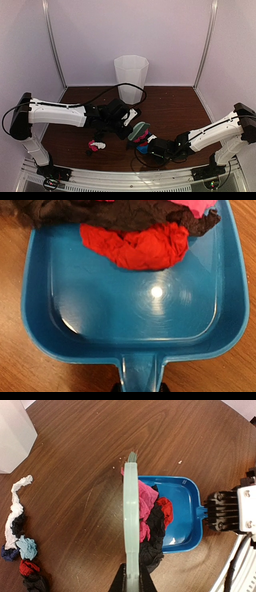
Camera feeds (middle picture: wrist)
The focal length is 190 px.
what depth is the pan at <138, 321> at
In millimeters, please. Number only.
Answer:
103
From where the camera is, is the point at <241, 313> the more distant one compared to the point at <241, 369>? (Y/N)
Answer:
N
How far away from the viewer does the point at <213, 387> sit, in millimeters? Number only.
Answer:
104
The point at <74, 389> is how far from the camera, in millimeters? Number only.
Answer:
98
